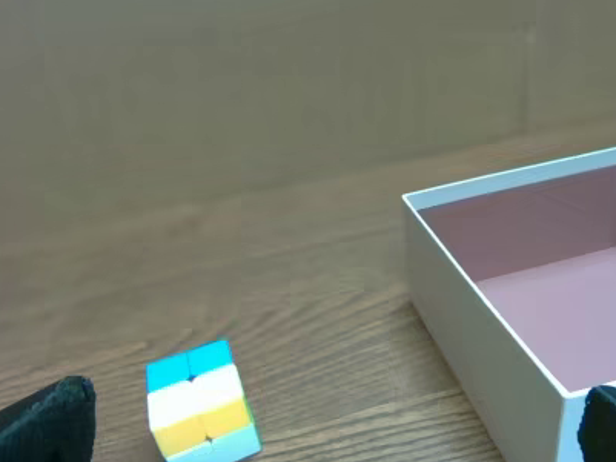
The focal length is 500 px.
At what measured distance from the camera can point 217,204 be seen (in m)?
0.60

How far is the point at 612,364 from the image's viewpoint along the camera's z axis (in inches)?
11.66

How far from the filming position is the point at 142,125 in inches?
22.42

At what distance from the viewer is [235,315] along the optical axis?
0.41 m

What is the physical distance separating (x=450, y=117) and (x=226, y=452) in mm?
482

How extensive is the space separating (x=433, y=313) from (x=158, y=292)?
253mm

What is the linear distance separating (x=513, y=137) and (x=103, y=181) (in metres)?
0.51

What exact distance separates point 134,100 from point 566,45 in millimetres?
516

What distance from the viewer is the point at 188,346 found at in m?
0.39

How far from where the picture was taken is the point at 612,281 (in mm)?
360

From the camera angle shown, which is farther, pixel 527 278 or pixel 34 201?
pixel 34 201

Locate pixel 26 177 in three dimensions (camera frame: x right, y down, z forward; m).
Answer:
(-0.315, -0.061, 0.580)

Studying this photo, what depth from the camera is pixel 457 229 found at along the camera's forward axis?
35.8cm

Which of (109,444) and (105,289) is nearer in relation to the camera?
(109,444)

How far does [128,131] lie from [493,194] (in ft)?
1.34

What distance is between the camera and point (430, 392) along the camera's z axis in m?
0.31

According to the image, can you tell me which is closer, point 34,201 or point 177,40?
point 177,40

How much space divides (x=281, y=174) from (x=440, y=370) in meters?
0.36

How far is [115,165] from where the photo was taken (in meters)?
0.59

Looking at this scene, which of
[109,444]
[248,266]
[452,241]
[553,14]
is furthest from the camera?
[553,14]

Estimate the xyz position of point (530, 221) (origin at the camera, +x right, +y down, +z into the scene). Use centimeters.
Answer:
(16.7, -0.7, 36.4)

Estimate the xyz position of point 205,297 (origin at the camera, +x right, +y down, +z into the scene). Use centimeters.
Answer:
(-8.8, 5.7, 44.1)

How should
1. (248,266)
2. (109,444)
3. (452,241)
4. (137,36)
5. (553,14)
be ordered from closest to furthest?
1. (109,444)
2. (452,241)
3. (248,266)
4. (137,36)
5. (553,14)
